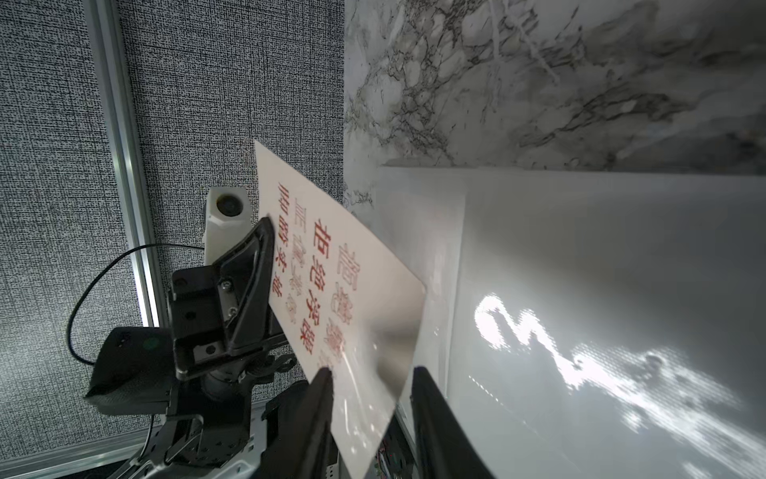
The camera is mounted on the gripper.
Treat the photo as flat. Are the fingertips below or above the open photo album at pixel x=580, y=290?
below

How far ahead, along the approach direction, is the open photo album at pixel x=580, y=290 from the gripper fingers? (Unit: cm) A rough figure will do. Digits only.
3

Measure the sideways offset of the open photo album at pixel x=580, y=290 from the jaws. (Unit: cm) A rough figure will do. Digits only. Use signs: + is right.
+9

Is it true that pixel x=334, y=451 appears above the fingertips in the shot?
no

